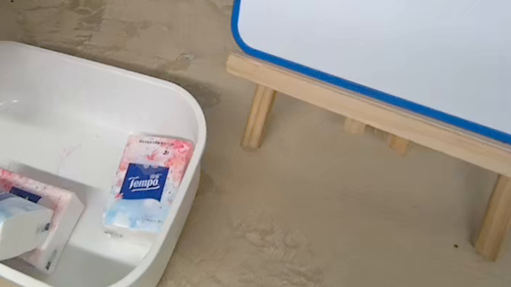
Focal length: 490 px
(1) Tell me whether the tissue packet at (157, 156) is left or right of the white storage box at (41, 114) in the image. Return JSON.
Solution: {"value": "right"}
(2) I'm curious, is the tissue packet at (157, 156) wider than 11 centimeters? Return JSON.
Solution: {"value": false}
